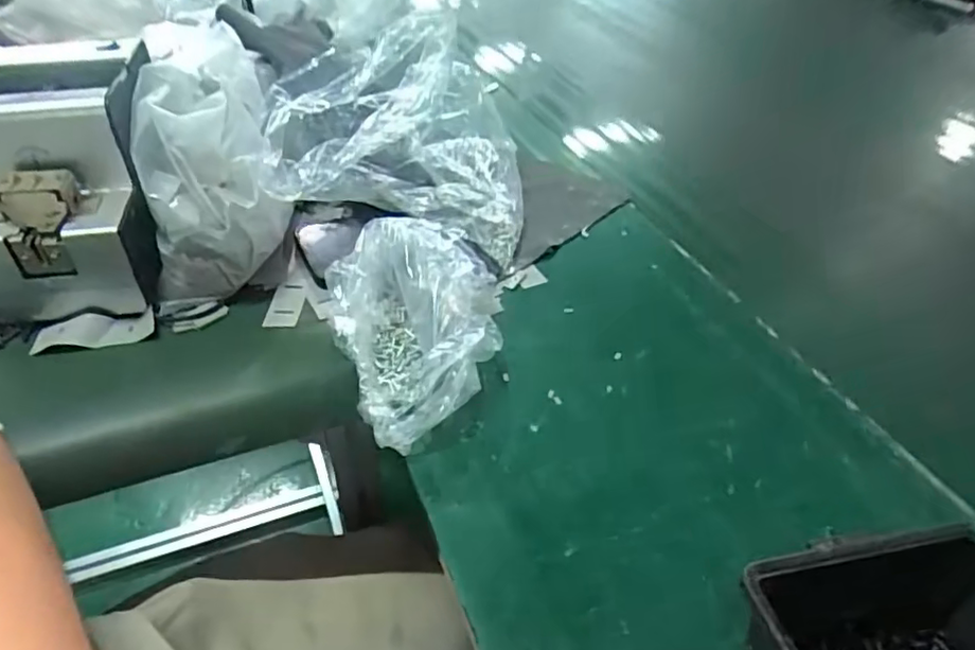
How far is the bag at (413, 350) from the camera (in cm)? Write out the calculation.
Edge pixels: (407, 217), (407, 455)
True span: about 15.9 cm
Span in the image = 455 - 217 = 238 px
Focal length: about 650 px
Depth = focal length * true span / span in the image = 650 * 15.9 / 238 = 43.4 cm
